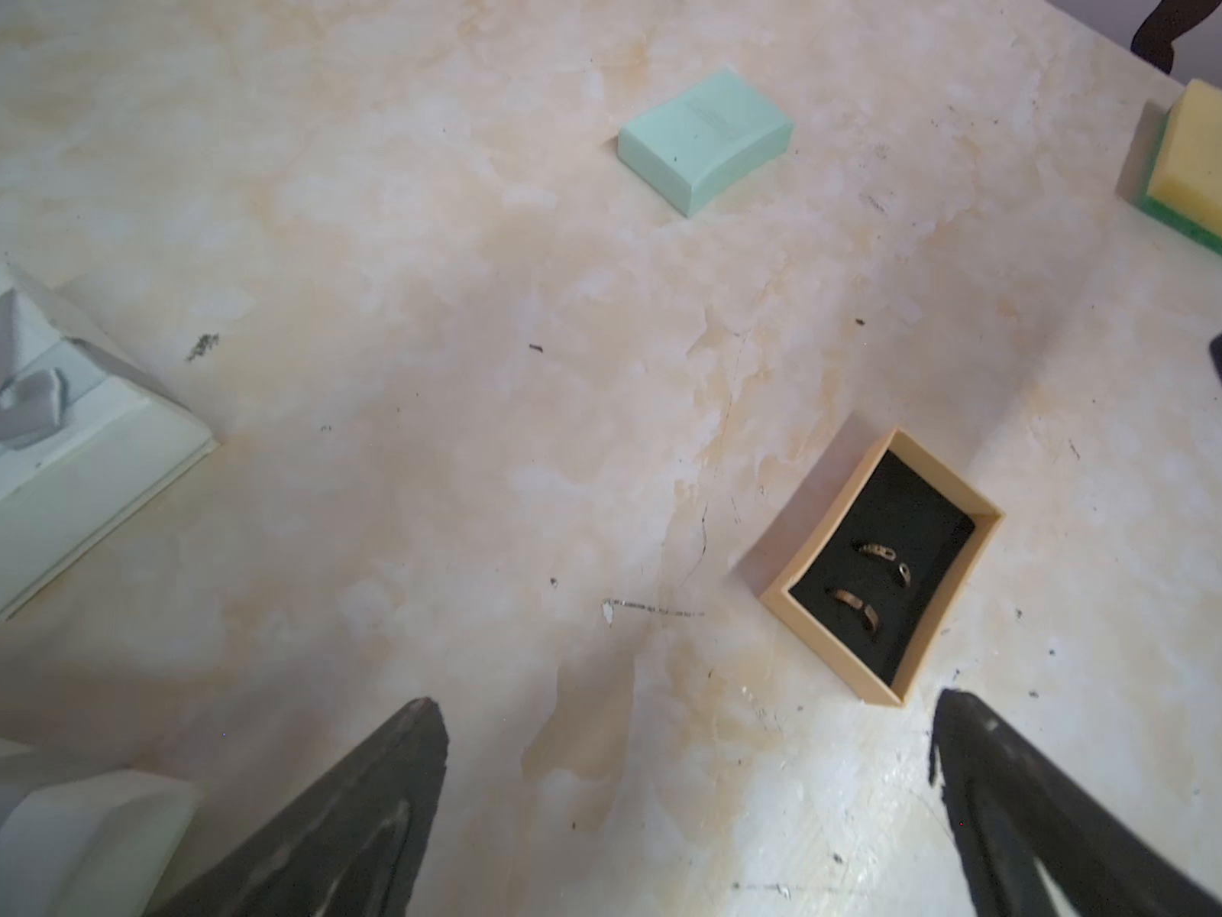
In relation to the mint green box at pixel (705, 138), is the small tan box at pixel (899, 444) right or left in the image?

right

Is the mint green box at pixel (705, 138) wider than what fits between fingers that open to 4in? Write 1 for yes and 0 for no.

0

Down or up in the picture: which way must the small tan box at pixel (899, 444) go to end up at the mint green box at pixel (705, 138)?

up

